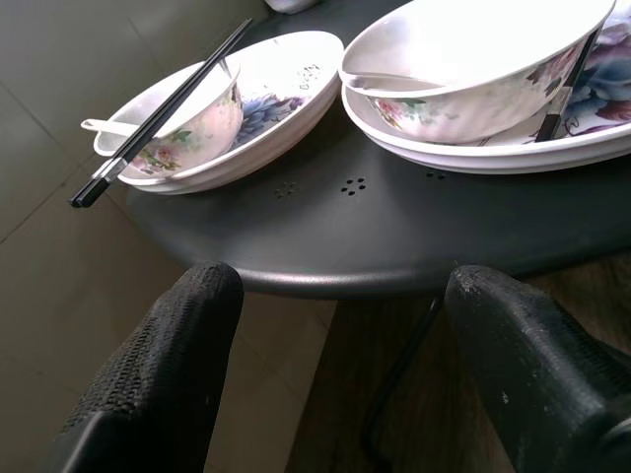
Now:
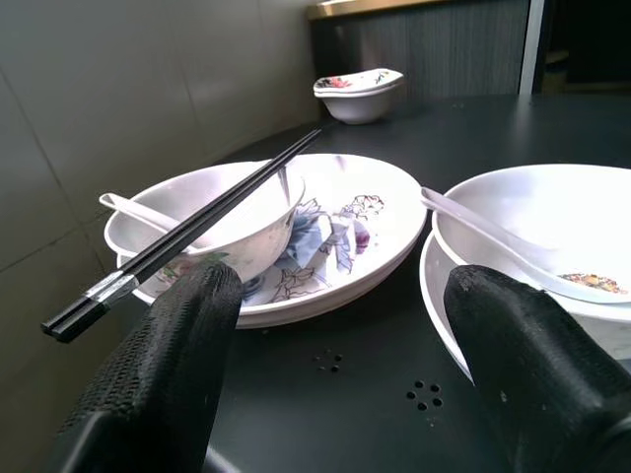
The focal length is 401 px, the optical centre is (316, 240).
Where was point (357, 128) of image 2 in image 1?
[299, 15]
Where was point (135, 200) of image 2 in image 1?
[112, 120]
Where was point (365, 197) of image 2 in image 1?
[305, 69]
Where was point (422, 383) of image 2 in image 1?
[352, 180]
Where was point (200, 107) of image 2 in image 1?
[147, 35]
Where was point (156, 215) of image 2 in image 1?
[131, 127]
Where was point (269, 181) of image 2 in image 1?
[213, 71]
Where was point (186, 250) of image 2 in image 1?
[157, 135]
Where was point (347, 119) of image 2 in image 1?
[287, 9]
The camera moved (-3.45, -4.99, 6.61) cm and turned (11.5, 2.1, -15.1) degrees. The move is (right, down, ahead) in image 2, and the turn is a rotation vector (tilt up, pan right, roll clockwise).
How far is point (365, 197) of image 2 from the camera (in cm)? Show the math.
Match in image 1: (305, 69)
Lens distortion: small
Without the rotation = (305, 69) rotated by (-11.5, -2.1, 15.1) degrees = (324, 158)
Disparity in x = 324 − 365 = -41 px
Pixels from centre = 324 − 316 = 8 px
Depth = (focal length × move right − pixels from centre × move ahead) / disparity = (401 × (-3.45) − 8 × 6.61) / (-41) = (-1383.45 − 52.88) / (-41) = -1436.33 / (-41) = 35.0 cm
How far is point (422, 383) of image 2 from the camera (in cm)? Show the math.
Match in image 1: (352, 180)
Lens distortion: small
Without the rotation = (352, 180) rotated by (-11.5, -2.1, 15.1) degrees = (341, 269)
Disparity in y = 269 − 383 = -114 px
Pixels from centre = 269 − 240 = 29 px
Depth = (focal length × move down − pixels from centre × move ahead) / disparity = (401 × (-4.99) − 29 × 6.61) / (-114) = (-2000.99 − 191.69) / (-114) = -2192.68 / (-114) = 19.2 cm
